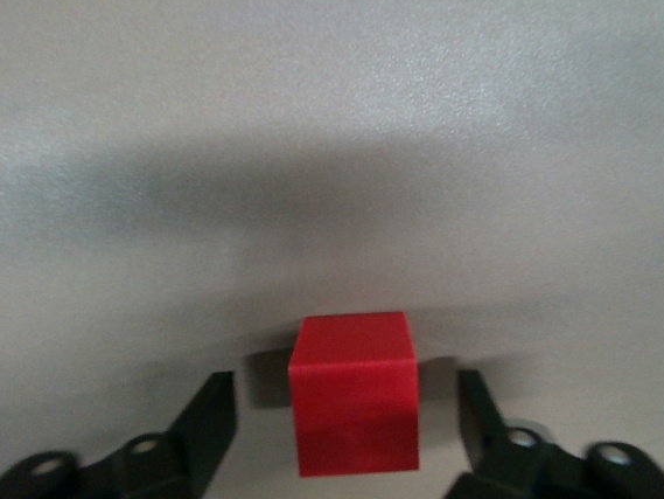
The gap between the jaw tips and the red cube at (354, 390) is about 4cm.
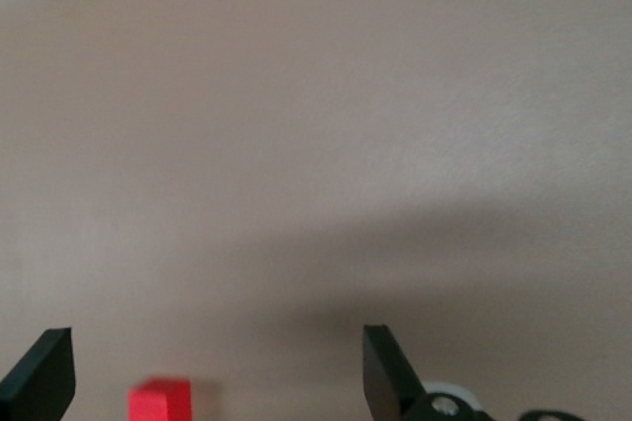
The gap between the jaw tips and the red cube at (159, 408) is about 24cm.
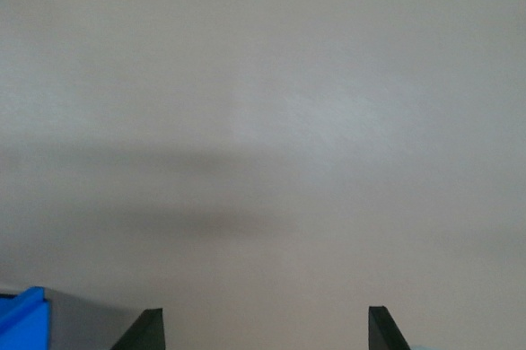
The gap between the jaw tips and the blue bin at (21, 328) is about 45cm.
